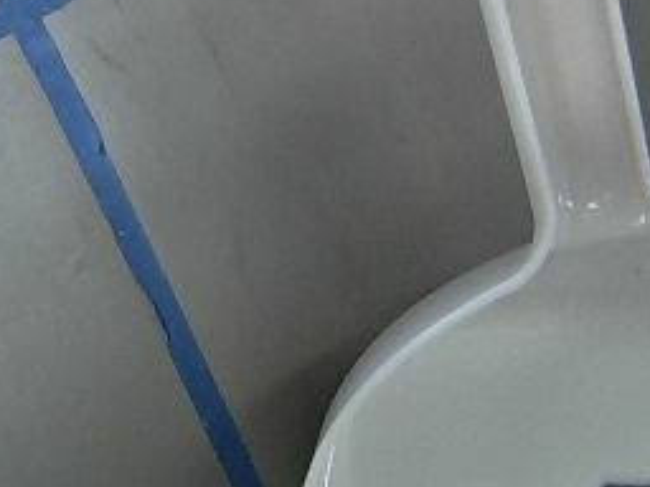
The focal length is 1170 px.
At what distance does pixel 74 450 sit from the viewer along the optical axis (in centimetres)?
37.7

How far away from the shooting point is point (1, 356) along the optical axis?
371 millimetres

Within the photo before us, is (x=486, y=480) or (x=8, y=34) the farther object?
(x=486, y=480)

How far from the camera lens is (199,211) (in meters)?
0.37

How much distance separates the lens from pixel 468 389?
385 mm

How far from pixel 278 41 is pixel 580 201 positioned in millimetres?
106

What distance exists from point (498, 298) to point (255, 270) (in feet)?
0.25

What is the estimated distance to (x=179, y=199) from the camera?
0.37 m

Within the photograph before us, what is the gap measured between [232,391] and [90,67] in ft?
0.37

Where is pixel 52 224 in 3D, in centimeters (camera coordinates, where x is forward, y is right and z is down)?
(36.7, -8.7, -0.6)

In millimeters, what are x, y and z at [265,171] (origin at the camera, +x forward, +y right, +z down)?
(371, -19, -23)

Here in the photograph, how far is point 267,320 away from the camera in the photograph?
1.236 ft

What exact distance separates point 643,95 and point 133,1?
6.25 inches

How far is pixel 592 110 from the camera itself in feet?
1.23

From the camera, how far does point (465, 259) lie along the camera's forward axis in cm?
37.9

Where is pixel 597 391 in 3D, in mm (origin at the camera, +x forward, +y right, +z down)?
(389, 85, 47)

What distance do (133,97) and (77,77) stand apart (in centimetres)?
1.9

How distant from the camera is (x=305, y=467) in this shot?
1.262 feet

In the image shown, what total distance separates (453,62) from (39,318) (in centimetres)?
15.3
